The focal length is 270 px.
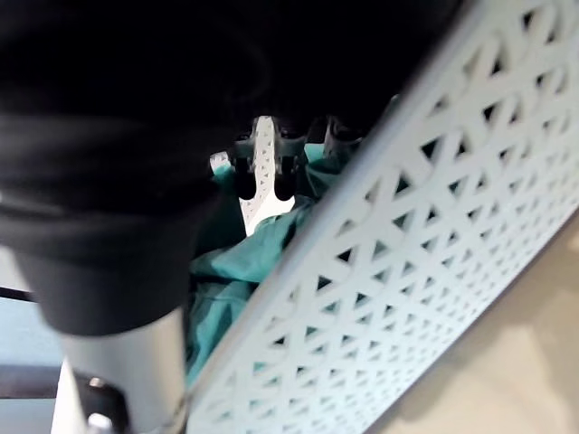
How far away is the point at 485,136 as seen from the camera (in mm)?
83

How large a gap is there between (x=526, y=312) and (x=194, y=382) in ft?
0.48

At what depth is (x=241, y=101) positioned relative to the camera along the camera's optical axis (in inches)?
2.13

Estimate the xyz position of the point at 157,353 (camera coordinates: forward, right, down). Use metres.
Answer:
(0.063, -0.028, 0.029)

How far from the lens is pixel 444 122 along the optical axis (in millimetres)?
69

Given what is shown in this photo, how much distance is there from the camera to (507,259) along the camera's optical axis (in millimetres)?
141

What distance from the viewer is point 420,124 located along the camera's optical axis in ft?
0.22

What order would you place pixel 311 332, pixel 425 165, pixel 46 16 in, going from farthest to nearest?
pixel 311 332
pixel 425 165
pixel 46 16

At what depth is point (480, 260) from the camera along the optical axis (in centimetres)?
13.1

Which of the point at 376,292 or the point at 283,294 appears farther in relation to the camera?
the point at 376,292

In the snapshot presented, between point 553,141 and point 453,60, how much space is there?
0.262 ft

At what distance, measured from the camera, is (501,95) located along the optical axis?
0.08 metres

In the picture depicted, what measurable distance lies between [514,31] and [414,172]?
0.128 feet

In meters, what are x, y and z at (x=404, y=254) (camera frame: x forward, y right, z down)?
(0.104, 0.047, 0.010)

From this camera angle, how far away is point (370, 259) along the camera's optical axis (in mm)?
96

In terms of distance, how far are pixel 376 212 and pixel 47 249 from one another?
3.08 inches

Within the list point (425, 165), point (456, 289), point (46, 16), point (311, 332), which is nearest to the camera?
point (46, 16)

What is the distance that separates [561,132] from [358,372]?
130mm

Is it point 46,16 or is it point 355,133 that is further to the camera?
point 355,133

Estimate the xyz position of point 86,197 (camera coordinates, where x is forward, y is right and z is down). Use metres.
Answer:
(0.045, -0.032, -0.005)

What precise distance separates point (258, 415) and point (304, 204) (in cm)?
8.7

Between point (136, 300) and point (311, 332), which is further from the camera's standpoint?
point (311, 332)

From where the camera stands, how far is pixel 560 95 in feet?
0.29
